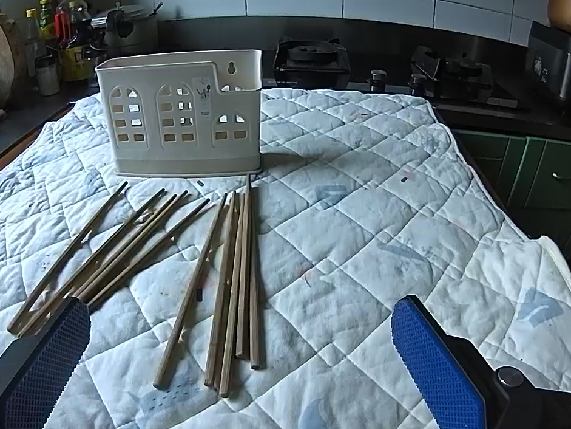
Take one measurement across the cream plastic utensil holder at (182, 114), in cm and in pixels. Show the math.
Actual size ≈ 18.6 cm
Edge pixels: (105, 116), (259, 112)
Size in pixels = √((259 - 105)² + (116 - 112)²) = 154 px
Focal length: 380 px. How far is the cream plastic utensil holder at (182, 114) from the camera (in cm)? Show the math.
Depth = focal length × actual size / size in pixels = 380 × 18.6 / 154 = 45.9 cm
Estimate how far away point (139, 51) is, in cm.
109.7
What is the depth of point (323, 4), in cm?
110.9
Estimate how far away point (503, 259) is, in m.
0.287
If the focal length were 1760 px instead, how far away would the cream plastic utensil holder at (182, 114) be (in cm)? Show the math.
Depth = focal length × actual size / size in pixels = 1760 × 18.6 / 154 = 212.6 cm
